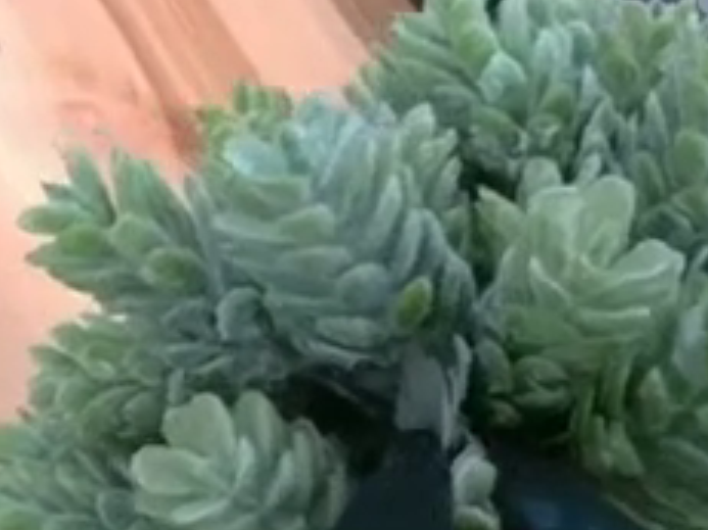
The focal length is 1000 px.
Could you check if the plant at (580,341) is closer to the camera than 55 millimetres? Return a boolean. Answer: false
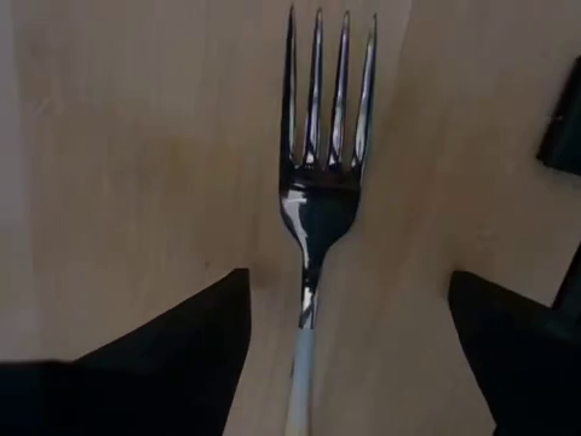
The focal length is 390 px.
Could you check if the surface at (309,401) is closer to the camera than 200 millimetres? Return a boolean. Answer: true
